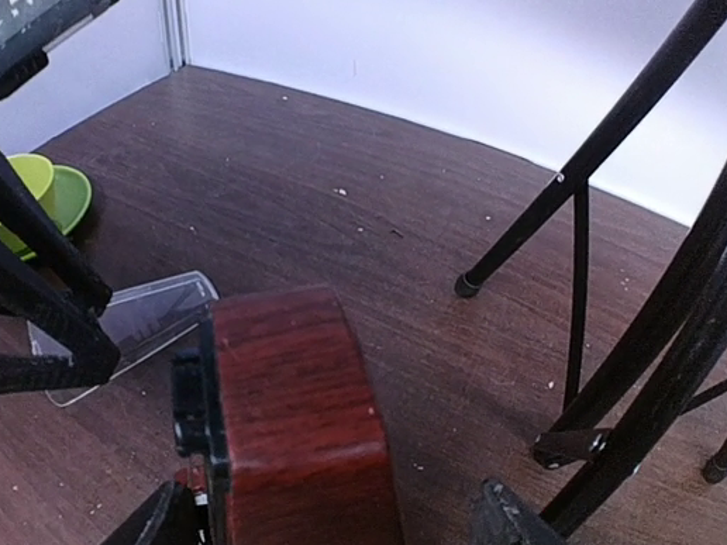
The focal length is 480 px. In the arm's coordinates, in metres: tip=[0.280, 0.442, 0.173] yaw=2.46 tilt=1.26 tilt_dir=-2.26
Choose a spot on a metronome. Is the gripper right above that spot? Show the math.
Metronome: at (289, 437)
Spot straight below the gripper: (331, 506)
Error right in the image ≈ -0.007 m
Error up in the image ≈ -0.001 m
Image right, in the arm's axes = (cos(yaw), sin(yaw)) = (cos(2.46), sin(2.46)) = (-0.777, 0.630)
Image up, in the arm's axes = (-sin(yaw), cos(yaw)) = (-0.630, -0.777)
Move = error right × image right + error up × image up = -0.007 × (-0.777, 0.630) + (-0.001) × (-0.630, -0.777) = (0.006, -0.004) m
Goal = tip + move = (0.280, 0.442) + (0.006, -0.004) = (0.286, 0.438) m
Distance to move = √(0.006² + (-0.004)²) = 0.007 m
Lined up (within 0.02 m)? 0.007 < 0.02, so yes
